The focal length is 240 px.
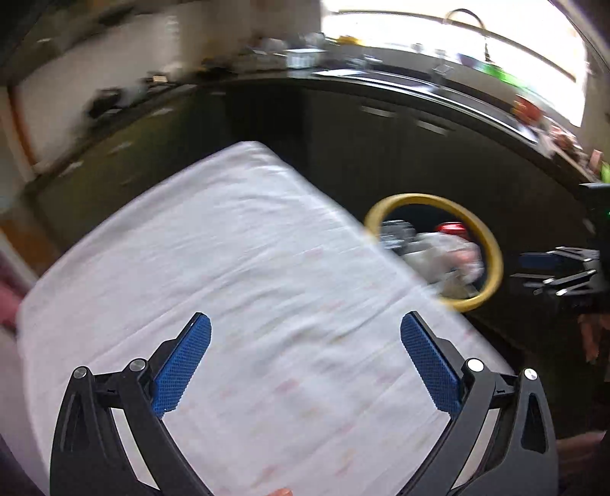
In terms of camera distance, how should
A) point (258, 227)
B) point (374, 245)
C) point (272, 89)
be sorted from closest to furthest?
1. point (374, 245)
2. point (258, 227)
3. point (272, 89)

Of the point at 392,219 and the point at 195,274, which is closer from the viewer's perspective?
the point at 195,274

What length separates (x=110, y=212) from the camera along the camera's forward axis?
1.081m

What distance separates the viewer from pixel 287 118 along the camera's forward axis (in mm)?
872

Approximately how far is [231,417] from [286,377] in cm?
6.0

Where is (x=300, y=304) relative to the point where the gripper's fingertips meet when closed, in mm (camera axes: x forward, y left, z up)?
(87, 2, -15)

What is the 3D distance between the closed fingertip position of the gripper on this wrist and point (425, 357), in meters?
0.072

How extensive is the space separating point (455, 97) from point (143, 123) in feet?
5.179

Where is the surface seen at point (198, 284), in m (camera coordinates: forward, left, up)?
(0.237, 0.114, -0.036)

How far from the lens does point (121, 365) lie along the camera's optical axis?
0.564ft

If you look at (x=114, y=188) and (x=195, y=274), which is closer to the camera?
(x=195, y=274)

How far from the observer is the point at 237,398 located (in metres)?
0.162

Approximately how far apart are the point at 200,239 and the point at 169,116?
1.314m

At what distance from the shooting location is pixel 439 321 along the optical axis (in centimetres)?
19.2

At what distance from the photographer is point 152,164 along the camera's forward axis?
3.820ft

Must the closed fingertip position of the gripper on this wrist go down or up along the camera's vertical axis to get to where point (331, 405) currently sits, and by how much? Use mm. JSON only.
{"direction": "down", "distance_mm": 86}

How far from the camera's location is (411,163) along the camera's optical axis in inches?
25.22

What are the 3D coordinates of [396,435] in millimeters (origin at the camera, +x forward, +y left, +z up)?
(132, -74, -145)

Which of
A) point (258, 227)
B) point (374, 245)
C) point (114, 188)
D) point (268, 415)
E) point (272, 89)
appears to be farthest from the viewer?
point (114, 188)

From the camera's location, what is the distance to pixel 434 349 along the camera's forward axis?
0.075m

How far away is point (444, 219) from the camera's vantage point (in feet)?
1.232

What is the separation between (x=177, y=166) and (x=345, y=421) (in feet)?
5.262

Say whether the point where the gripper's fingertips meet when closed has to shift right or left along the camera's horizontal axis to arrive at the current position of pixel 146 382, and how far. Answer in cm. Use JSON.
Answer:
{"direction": "left", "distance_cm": 5.3}

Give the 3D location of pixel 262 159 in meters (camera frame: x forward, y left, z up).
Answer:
(0.395, 0.073, 0.166)

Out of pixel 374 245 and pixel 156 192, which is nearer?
pixel 374 245

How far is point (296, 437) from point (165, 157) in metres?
1.558

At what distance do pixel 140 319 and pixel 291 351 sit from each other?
0.175m
